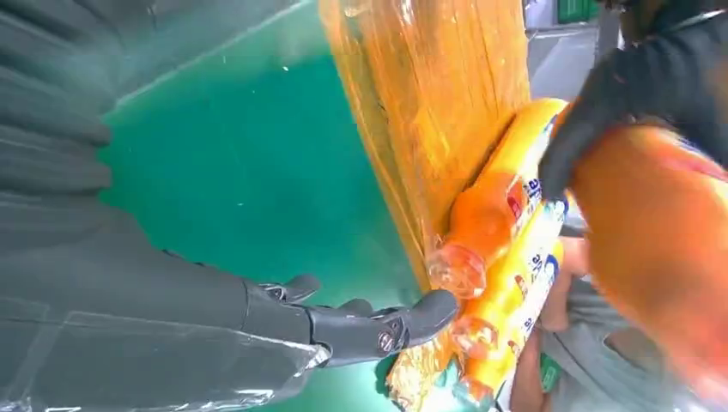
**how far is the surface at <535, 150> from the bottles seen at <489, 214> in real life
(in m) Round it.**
~0.12m

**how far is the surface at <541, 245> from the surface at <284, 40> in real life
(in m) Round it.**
~0.45m

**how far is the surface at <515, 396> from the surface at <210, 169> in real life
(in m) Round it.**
~0.91m

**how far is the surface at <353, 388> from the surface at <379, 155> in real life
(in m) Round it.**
~0.23m

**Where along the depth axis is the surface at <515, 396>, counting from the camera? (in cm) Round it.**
~86cm

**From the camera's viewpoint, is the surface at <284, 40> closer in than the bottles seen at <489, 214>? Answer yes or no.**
yes

